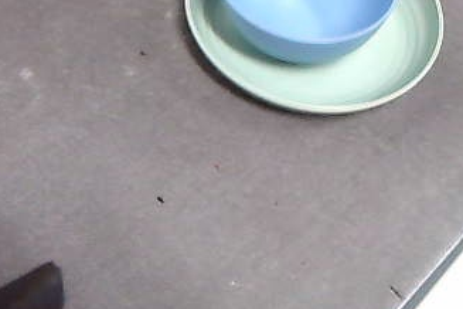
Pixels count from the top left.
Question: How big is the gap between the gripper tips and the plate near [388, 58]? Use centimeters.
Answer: 39.4cm.

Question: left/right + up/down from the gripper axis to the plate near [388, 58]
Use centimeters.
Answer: Right: 6.9cm / down: 5.8cm.

